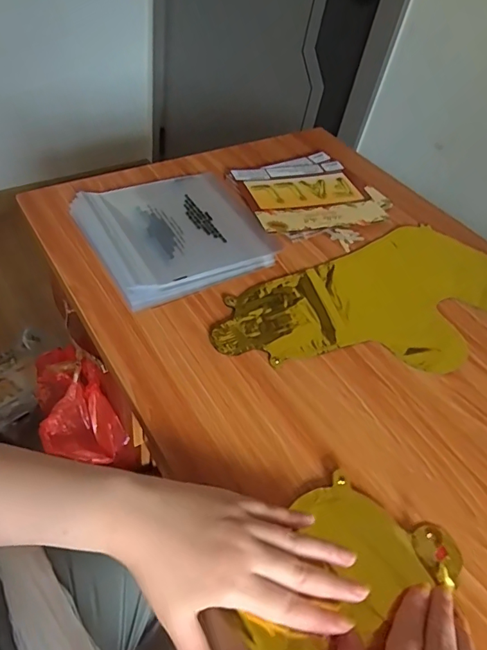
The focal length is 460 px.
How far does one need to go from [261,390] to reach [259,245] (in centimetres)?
21.4

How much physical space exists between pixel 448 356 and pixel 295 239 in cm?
23.4

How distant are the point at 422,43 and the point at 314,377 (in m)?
0.734

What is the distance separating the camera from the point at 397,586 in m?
0.347

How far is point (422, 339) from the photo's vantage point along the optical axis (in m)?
0.536

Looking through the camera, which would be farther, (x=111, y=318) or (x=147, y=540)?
(x=111, y=318)

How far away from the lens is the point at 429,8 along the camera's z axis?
0.832 m

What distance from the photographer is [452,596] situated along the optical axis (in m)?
0.346

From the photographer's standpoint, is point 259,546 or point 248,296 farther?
point 248,296

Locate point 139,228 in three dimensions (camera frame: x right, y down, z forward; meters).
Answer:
(-0.136, -0.125, 0.583)

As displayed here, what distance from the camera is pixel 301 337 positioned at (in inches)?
19.85

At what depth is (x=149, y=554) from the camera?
0.308 meters

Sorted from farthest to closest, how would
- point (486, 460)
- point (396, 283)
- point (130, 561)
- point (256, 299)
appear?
point (396, 283)
point (256, 299)
point (486, 460)
point (130, 561)

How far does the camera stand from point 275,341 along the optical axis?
494mm

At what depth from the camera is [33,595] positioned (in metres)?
0.451

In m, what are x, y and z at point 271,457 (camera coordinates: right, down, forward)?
(0.024, 0.118, 0.409)

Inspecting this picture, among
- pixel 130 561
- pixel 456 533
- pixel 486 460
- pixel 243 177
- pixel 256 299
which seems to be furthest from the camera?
pixel 243 177

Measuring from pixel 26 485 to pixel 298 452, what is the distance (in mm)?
228

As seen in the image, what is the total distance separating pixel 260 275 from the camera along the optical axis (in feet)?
1.842

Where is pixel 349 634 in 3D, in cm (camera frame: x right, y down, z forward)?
(6.9, 20.3, 30.3)

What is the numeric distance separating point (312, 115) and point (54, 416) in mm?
922

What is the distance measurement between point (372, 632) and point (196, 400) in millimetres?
224

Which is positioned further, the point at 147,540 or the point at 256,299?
the point at 256,299
